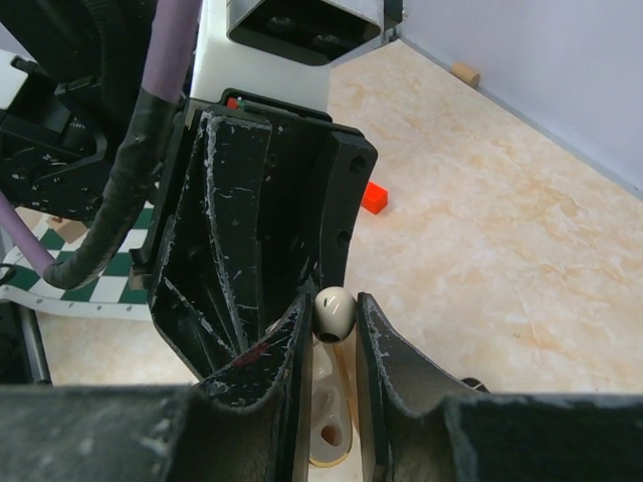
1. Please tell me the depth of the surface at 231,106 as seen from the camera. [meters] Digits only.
0.160
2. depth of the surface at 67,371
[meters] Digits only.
0.487
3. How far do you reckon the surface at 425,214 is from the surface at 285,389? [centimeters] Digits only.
50.7
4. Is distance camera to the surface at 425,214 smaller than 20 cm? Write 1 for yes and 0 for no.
0
